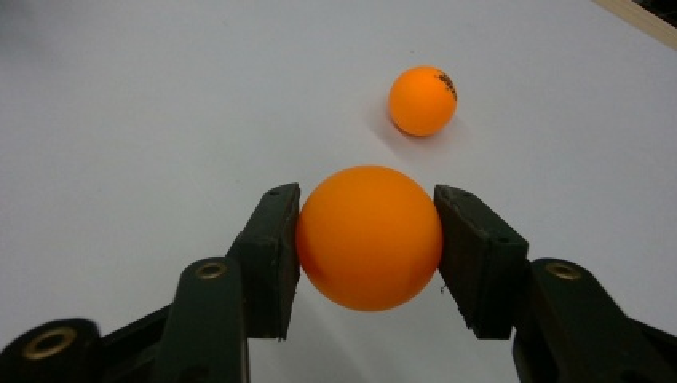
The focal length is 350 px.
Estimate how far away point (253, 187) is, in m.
0.185
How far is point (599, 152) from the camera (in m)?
0.229
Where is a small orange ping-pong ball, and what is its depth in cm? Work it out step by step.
Position in the image: (368, 227)
Endpoints: (368, 166), (368, 310)
Size in pixels = 310 − 166 = 144 px
True size ≈ 3.5 cm
Distance from the camera = focal length × true size ÷ size in pixels = 350 × 3.5 ÷ 144 = 8.5 cm
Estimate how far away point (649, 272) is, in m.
0.190
